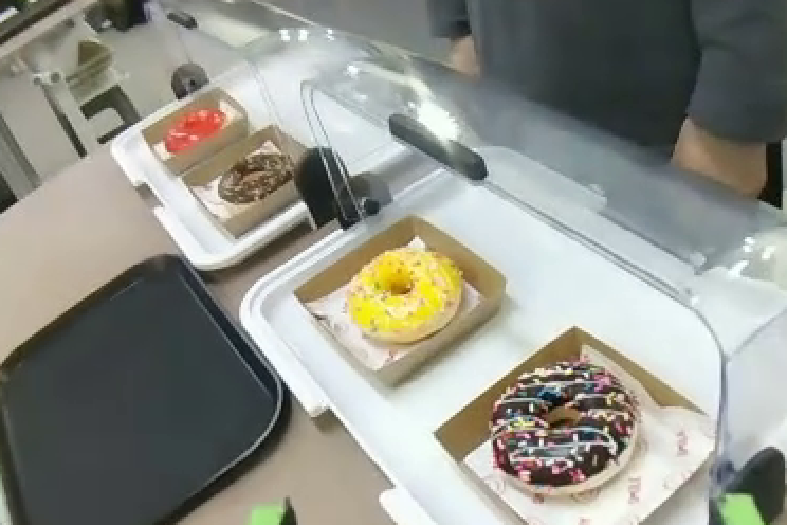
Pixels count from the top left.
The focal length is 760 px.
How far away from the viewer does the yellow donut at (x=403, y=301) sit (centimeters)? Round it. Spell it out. Fifty-eight centimetres
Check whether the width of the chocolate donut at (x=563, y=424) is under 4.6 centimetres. No
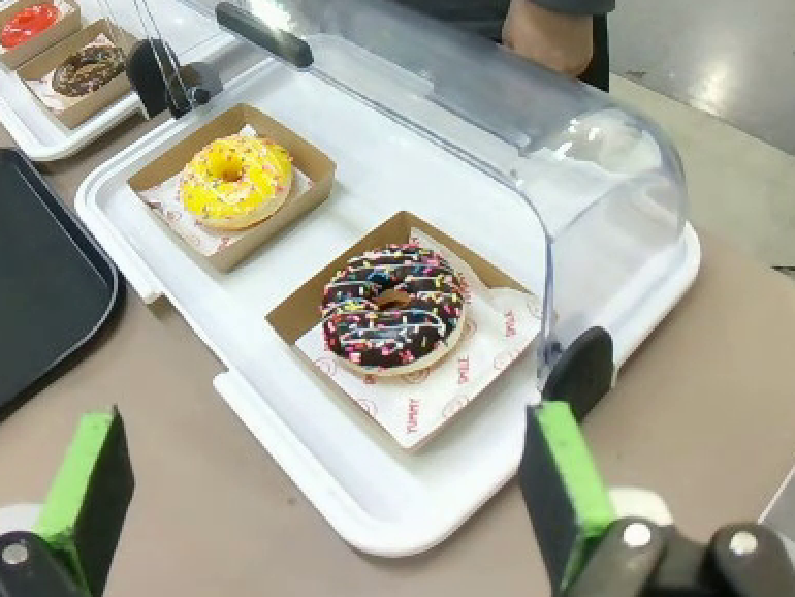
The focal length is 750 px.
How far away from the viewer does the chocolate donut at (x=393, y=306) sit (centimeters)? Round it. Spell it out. Forty-six centimetres
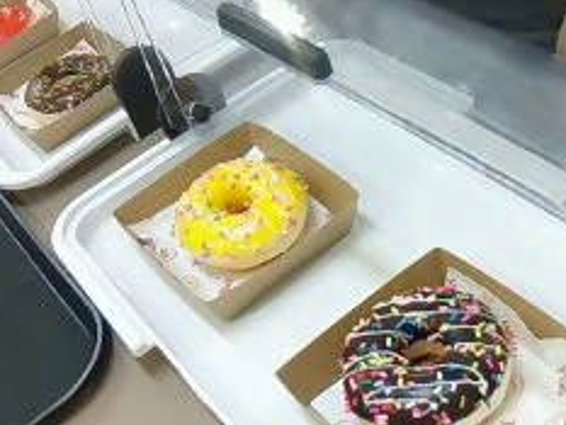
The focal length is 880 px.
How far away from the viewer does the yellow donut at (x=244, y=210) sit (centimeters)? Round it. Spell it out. Sixty centimetres
